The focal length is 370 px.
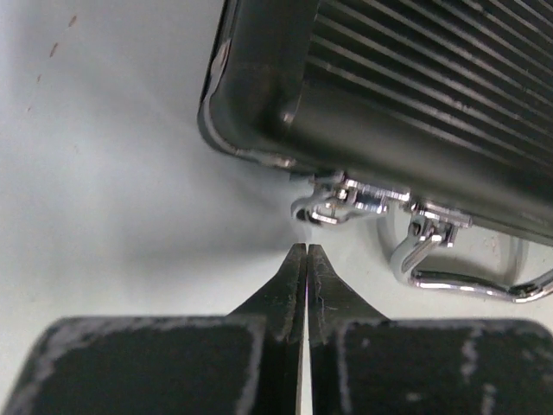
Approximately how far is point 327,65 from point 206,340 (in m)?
0.07

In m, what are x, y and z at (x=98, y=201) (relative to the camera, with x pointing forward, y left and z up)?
(0.131, 0.060, 0.002)

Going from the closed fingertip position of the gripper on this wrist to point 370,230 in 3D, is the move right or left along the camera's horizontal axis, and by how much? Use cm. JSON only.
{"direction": "right", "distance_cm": 3.1}

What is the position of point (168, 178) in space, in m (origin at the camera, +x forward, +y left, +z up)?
(0.139, 0.038, 0.010)

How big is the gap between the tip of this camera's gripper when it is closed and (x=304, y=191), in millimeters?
26

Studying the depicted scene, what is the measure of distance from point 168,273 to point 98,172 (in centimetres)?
4.2

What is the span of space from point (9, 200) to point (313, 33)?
106mm

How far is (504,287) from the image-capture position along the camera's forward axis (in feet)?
0.65

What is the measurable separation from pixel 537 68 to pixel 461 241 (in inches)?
3.95

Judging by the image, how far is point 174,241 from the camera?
140mm

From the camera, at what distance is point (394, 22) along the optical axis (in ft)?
0.30

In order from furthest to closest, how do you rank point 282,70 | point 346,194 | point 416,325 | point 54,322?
1. point 54,322
2. point 346,194
3. point 282,70
4. point 416,325

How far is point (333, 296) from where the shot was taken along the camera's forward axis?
90 mm

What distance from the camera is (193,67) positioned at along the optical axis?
0.458 feet

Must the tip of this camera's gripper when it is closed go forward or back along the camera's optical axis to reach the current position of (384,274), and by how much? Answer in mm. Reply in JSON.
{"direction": "forward", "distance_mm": 24}

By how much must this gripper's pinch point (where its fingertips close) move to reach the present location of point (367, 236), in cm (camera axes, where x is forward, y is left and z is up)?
(2.0, -3.0, 0.5)

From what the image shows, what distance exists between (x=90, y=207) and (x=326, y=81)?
0.09 metres

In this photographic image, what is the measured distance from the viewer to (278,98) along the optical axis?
83mm

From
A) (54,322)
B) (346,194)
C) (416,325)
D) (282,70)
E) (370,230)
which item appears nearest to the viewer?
(416,325)

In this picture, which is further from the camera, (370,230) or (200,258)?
(370,230)

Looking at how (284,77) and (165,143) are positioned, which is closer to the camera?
(284,77)

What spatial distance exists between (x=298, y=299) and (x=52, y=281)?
0.09 m

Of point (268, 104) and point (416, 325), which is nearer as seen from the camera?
point (416, 325)

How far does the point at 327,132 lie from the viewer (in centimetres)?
8.7

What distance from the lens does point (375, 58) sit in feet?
0.30

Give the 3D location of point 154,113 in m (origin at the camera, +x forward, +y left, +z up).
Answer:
(0.136, 0.043, 0.033)

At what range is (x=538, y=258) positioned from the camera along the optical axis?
213mm
